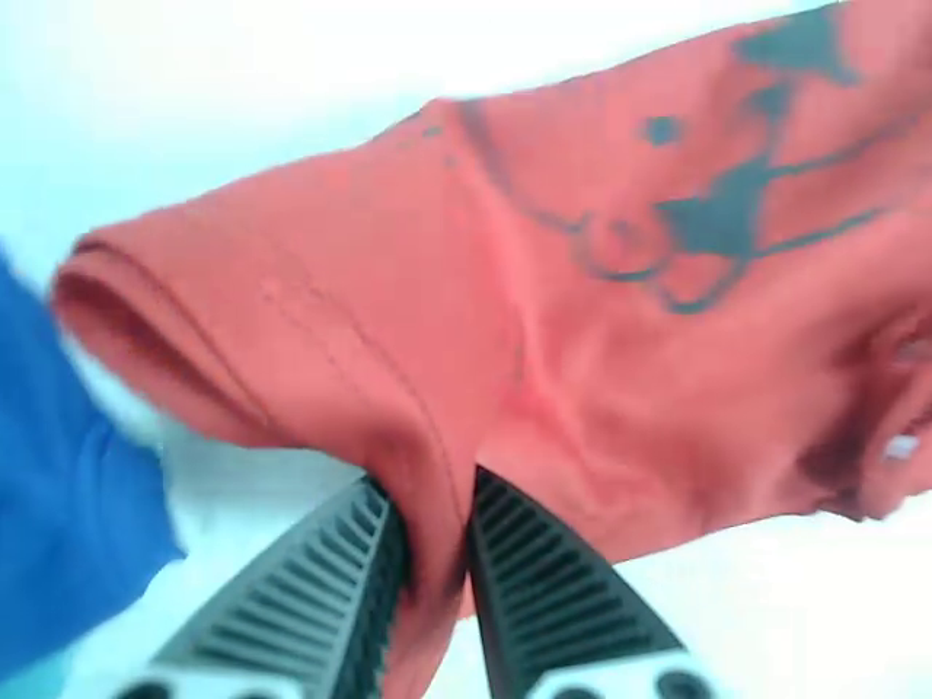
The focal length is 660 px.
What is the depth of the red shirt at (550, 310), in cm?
18.0
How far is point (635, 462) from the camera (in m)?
0.180
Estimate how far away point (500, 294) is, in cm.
15.9
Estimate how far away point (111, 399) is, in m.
0.211
